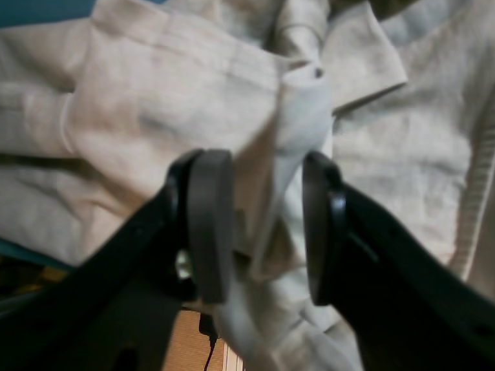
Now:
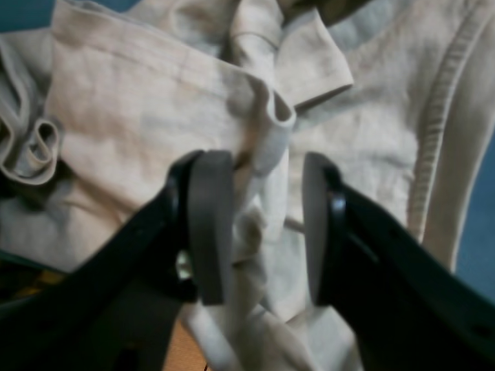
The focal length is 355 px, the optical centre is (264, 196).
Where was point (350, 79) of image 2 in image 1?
[404, 78]
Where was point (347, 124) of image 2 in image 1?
[395, 127]
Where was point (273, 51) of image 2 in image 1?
[319, 46]
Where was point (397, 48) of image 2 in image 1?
[455, 47]
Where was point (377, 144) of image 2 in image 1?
[428, 149]
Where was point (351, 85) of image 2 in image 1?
[405, 84]
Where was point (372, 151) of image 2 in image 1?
[422, 156]
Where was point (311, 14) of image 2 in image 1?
[362, 7]
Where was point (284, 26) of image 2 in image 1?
[330, 20]
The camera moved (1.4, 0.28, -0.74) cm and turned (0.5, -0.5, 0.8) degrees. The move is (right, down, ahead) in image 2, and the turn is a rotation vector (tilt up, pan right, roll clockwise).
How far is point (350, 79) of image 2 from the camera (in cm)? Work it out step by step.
Match in image 1: (404, 78)
Lens distortion: small
With the camera's turn undone = (404, 78) rotated by (-0.5, 0.5, -0.8) degrees = (406, 79)
Disparity in x = 406 − 350 = 56 px
Pixels from centre = 406 − 264 = 142 px
Depth = (focal length × move right − pixels from centre × move ahead) ÷ disparity = (355 × 1.4 − 142 × (-0.74)) ÷ 56 = (497 − (-105.08)) ÷ 56 = 602.08 ÷ 56 = 10.8 cm
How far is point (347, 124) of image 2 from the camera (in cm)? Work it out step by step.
Match in image 1: (395, 127)
Lens distortion: small
With the camera's turn undone = (395, 127) rotated by (-0.5, 0.5, -0.8) degrees = (397, 128)
Disparity in x = 397 − 347 = 50 px
Pixels from centre = 397 − 264 = 133 px
Depth = (focal length × move right − pixels from centre × move ahead) ÷ disparity = (355 × 1.4 − 133 × (-0.74)) ÷ 50 = (497 − (-98.42)) ÷ 50 = 595.42 ÷ 50 = 11.9 cm
